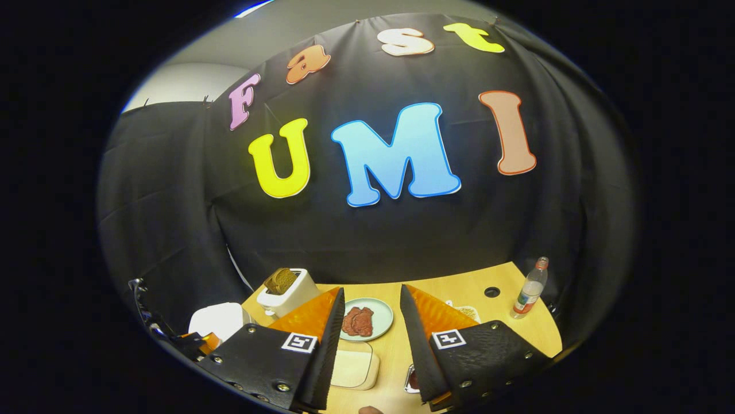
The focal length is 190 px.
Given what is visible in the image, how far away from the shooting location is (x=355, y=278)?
65.0cm

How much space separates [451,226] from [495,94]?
49.3 centimetres

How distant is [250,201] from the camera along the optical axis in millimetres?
665

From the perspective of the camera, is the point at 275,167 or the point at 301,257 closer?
the point at 275,167

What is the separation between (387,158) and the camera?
49.4 cm

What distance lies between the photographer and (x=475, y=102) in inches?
14.64

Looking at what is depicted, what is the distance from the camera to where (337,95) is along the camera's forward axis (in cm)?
47.8

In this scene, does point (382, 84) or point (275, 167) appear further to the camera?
point (275, 167)

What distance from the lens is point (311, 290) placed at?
56.1 centimetres

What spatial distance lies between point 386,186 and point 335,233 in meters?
0.25

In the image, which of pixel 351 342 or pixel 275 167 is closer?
pixel 351 342

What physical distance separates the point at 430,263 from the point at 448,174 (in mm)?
324

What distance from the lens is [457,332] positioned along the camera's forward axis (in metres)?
0.06

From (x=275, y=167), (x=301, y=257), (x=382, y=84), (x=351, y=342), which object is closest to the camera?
(x=351, y=342)

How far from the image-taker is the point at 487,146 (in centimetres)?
40.3

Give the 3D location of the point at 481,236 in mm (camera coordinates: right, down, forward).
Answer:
(349, 90, 487)

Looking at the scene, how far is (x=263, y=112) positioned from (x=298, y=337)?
0.82 meters

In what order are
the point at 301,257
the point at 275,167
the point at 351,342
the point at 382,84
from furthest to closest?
1. the point at 301,257
2. the point at 275,167
3. the point at 382,84
4. the point at 351,342

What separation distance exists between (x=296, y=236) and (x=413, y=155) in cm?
52.2

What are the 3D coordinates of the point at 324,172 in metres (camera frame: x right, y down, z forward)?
(-0.140, -0.135, 0.560)

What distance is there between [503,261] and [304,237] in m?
0.73

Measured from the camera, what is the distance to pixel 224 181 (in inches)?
26.65

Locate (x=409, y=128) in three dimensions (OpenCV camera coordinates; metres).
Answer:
(0.113, -0.255, 0.452)
